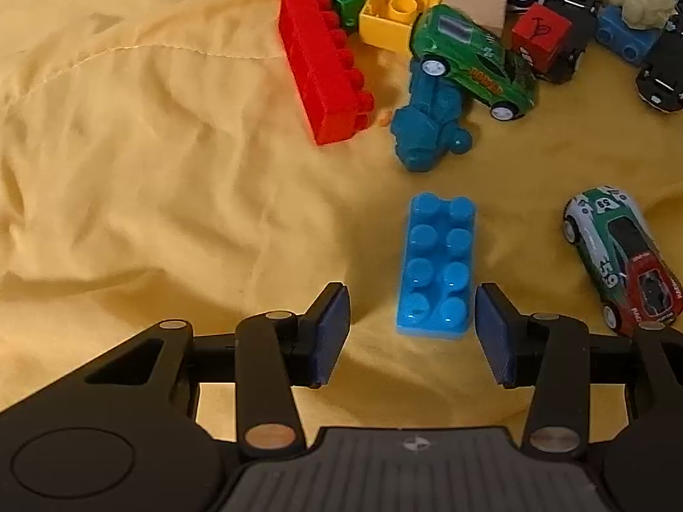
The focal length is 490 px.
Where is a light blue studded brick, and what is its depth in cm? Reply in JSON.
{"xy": [438, 266], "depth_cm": 15.9}
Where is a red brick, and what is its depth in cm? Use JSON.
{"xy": [325, 76], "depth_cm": 18.6}
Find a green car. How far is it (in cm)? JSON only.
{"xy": [474, 60], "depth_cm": 18.9}
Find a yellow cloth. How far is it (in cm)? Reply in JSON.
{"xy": [90, 115], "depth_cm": 19.4}
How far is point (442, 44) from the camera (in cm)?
18.3
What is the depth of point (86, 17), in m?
0.22
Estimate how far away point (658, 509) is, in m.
0.04
